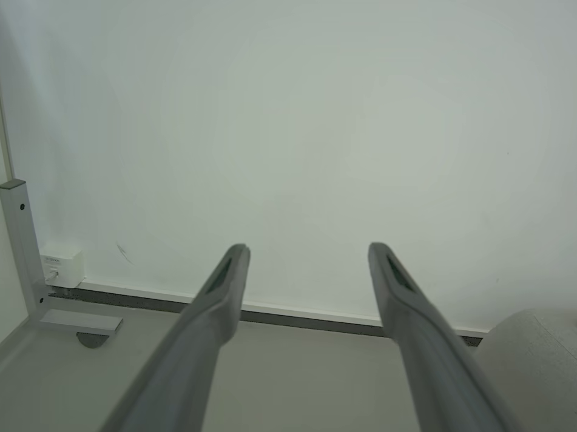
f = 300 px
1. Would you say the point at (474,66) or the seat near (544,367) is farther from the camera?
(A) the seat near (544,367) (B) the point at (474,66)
B
